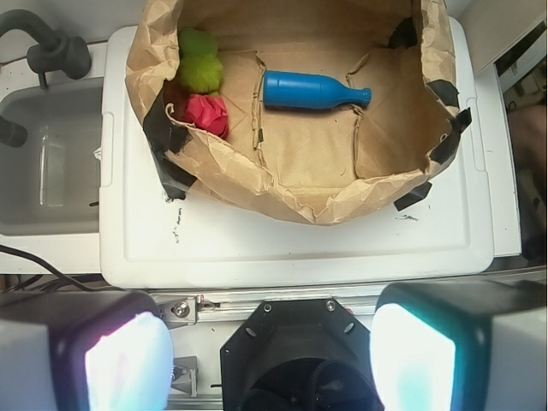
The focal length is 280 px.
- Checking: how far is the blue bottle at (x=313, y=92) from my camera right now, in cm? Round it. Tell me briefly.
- The range from the camera to the blue bottle at (x=313, y=92) is 28 centimeters.
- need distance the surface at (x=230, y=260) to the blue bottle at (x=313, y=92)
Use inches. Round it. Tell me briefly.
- The distance of the surface at (x=230, y=260) from the blue bottle at (x=313, y=92) is about 7 inches.
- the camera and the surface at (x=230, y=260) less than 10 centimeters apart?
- no
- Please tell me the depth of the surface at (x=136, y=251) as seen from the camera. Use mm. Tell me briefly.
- The surface at (x=136, y=251) sits 291 millimeters from the camera.
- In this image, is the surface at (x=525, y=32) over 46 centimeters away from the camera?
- no
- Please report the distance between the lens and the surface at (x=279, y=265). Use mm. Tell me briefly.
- Seen from the camera, the surface at (x=279, y=265) lies at a depth of 284 millimeters.
